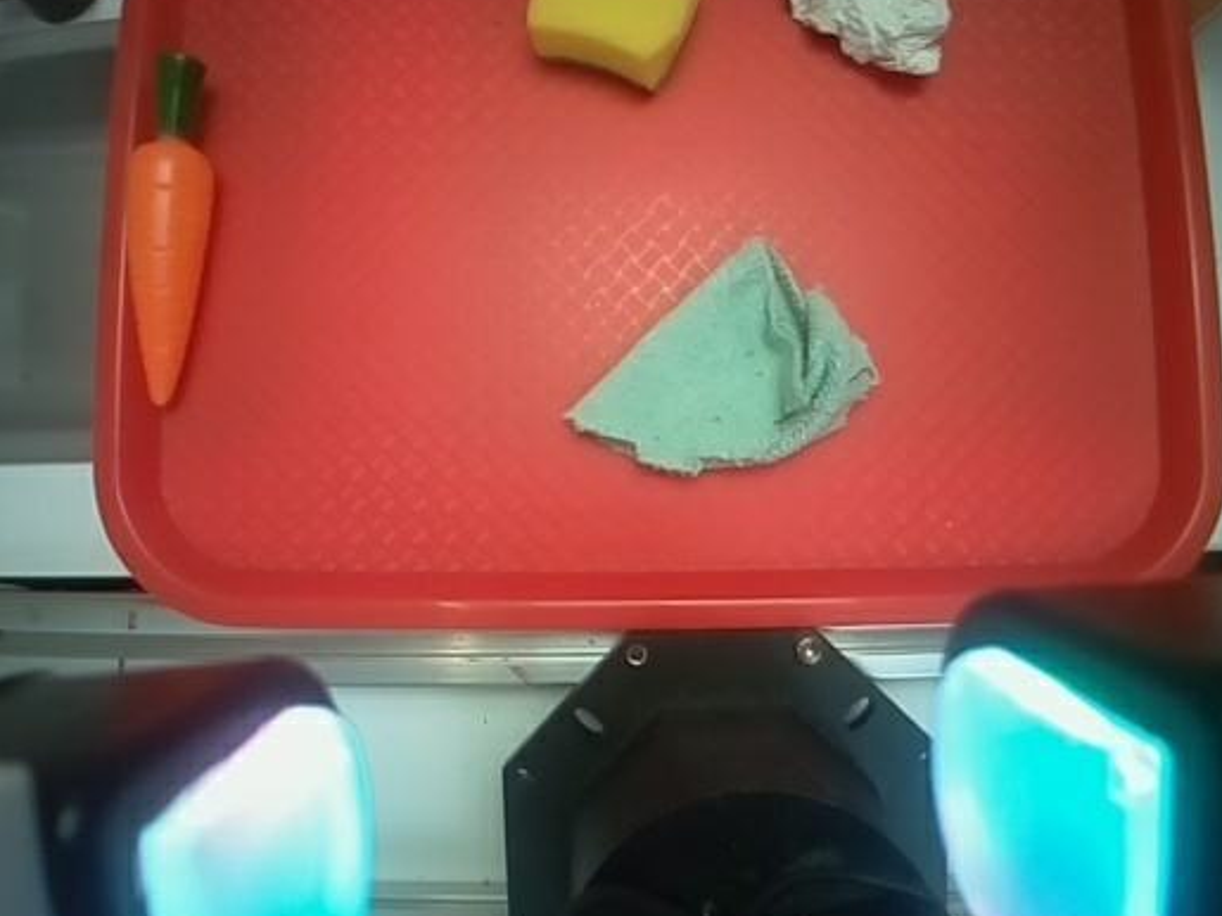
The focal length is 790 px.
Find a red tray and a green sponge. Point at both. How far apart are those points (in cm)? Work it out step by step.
Red tray: at (1125, 539), depth ≈ 28.7 cm
Green sponge: at (618, 17), depth ≈ 26.7 cm
Offset in the image plane ≈ 26.5 cm
Depth offset = 28.7 - 26.7 = 2.0 cm
Distance = √(offset in the image plane² + depth offset²) = √(26.5² + 2.0²) = 26.6 cm
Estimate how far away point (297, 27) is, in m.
0.296
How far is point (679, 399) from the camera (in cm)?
27.8
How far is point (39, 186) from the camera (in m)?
0.293
